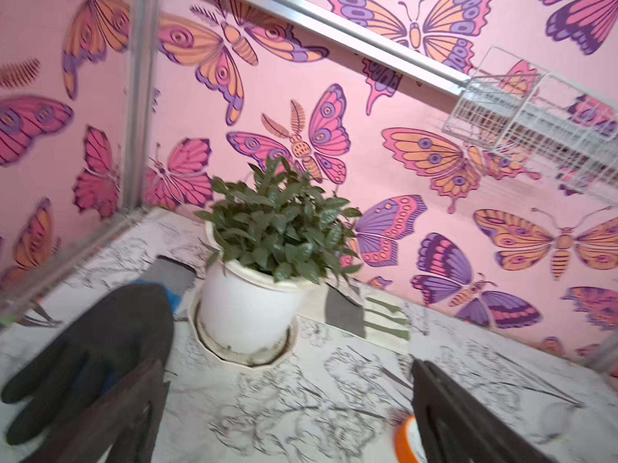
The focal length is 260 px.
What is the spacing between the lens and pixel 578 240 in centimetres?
58.9

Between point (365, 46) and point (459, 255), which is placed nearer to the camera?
point (365, 46)

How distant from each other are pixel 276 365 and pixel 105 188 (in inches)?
17.38

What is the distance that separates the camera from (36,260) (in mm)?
361

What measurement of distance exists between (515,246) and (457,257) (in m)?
0.118

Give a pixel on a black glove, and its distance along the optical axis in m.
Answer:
(100, 344), 0.257 m

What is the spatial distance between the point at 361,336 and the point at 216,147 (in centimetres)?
42.7

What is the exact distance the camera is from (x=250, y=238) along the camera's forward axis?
0.235 metres

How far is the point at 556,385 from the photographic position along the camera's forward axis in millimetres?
566

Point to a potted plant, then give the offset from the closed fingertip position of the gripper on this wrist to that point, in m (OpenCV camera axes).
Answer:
(252,308), offset (-0.058, 0.033, 0.197)

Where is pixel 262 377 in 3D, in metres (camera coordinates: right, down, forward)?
(-0.062, 0.175, 0.332)

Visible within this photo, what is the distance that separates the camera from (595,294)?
0.644 meters

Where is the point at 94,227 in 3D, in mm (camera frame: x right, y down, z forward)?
(-412, -8, 467)

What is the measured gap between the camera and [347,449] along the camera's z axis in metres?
0.306

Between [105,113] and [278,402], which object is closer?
[278,402]

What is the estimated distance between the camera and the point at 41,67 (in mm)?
295

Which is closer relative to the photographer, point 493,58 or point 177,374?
point 177,374

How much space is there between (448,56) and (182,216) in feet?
1.919

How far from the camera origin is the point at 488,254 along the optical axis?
599 mm
